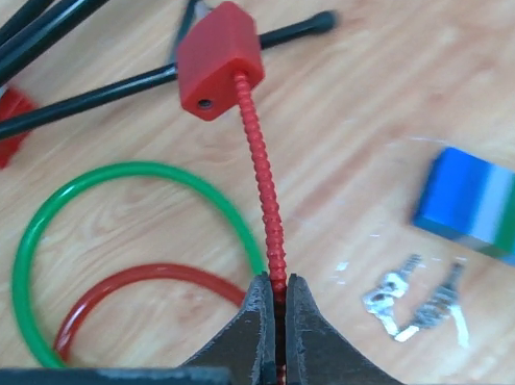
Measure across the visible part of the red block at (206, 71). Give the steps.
Real span ≈ 3.7 cm
Endpoints: (180, 96), (255, 28)
Span in pixels = sqrt((255 - 180)^2 + (96 - 28)^2) = 101 px
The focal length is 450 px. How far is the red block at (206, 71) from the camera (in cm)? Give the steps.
Depth = focal length * real span / span in pixels = 450 * 3.7 / 101 = 16.5 cm
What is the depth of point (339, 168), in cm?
38.7
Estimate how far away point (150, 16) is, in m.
0.41
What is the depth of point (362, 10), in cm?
41.8
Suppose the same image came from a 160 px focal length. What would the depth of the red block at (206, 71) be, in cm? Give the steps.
Depth = focal length * real span / span in pixels = 160 * 3.7 / 101 = 5.9 cm
